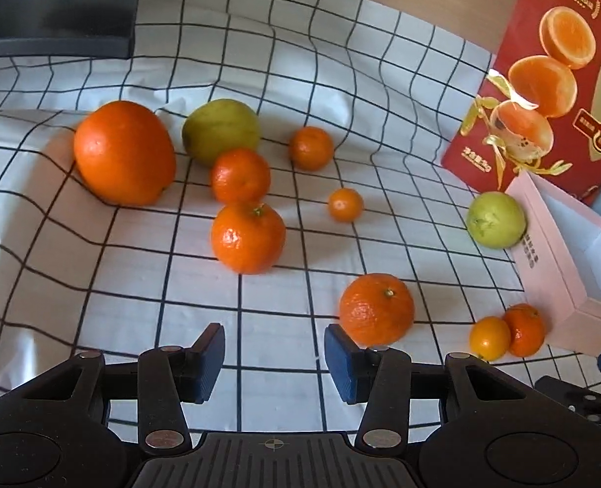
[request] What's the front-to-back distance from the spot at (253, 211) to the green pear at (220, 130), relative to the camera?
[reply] Just about 1.6 inches.
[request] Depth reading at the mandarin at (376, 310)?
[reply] The depth is 8.2 inches.
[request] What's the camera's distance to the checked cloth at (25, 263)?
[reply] 6.9 inches, roughly.
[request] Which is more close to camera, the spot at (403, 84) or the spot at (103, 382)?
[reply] The spot at (103, 382) is closer to the camera.
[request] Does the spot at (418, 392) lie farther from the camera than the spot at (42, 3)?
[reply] No
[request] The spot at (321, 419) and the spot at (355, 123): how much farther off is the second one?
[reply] Estimated 7.1 inches.
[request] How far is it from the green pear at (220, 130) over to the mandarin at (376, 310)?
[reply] It's about 6.9 inches.
